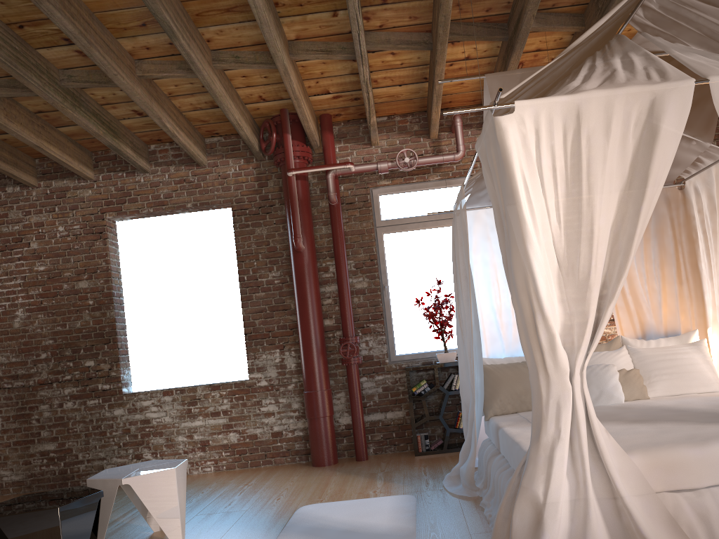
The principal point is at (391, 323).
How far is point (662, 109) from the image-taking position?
265cm

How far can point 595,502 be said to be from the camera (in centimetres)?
264

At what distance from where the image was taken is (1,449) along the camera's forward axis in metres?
6.28

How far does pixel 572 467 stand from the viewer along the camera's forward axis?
2689 millimetres

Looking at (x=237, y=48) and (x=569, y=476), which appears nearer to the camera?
(x=569, y=476)

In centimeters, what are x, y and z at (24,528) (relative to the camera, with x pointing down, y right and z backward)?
(100, -178, -302)

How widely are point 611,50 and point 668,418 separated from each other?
2.03m

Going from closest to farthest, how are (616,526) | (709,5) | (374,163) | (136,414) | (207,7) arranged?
(616,526) < (709,5) < (207,7) < (374,163) < (136,414)

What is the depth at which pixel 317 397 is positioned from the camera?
5.88m

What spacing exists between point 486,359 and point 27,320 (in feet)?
15.4

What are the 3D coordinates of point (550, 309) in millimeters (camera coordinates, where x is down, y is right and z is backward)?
(-56, 683, -2635)

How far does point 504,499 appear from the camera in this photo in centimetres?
287

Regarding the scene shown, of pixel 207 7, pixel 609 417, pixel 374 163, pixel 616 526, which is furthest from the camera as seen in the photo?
pixel 374 163

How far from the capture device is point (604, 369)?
14.6 feet

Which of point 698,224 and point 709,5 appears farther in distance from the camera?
point 698,224

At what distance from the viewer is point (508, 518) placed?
9.41 ft

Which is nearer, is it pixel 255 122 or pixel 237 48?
pixel 237 48

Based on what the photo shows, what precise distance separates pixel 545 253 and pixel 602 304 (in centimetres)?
36

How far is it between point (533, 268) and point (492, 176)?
1.87 ft

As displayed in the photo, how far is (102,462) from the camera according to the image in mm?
6249

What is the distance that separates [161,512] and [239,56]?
3.34m

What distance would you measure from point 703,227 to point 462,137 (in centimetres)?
229

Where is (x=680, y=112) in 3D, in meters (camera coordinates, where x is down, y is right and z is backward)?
(-0.91, 1.25, -2.67)
